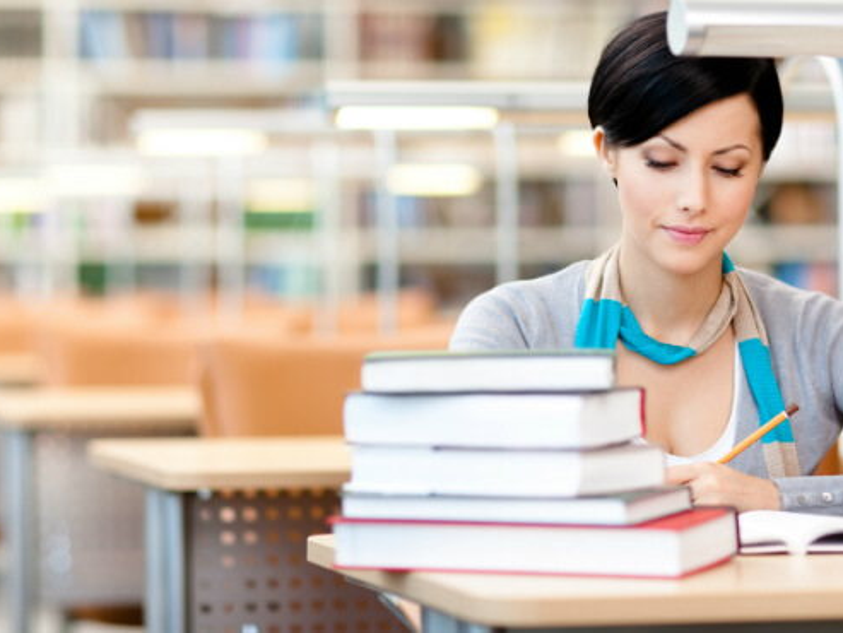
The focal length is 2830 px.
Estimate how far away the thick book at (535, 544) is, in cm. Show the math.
Edges: (333, 551), (739, 541)
True size ≈ 27.6 cm
Size in the image = √((739 - 333)² + (551 - 541)²) = 406 px
Depth = focal length · true size / size in the image = 2830 · 27.6 / 406 = 192.4 cm
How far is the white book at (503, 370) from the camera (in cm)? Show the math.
Edges: (360, 371), (615, 371)
True size ≈ 17.5 cm
Size in the image = 615 - 360 = 255 px
Depth = focal length · true size / size in the image = 2830 · 17.5 / 255 = 194.2 cm
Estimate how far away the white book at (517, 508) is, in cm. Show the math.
Edges: (341, 515), (692, 506)
True size ≈ 24.0 cm
Size in the image = √((692 - 341)² + (515 - 506)²) = 351 px
Depth = focal length · true size / size in the image = 2830 · 24.0 / 351 = 193.5 cm
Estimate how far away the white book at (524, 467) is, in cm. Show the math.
Edges: (350, 473), (664, 471)
True size ≈ 21.7 cm
Size in the image = √((664 - 350)² + (473 - 471)²) = 314 px
Depth = focal length · true size / size in the image = 2830 · 21.7 / 314 = 195.6 cm
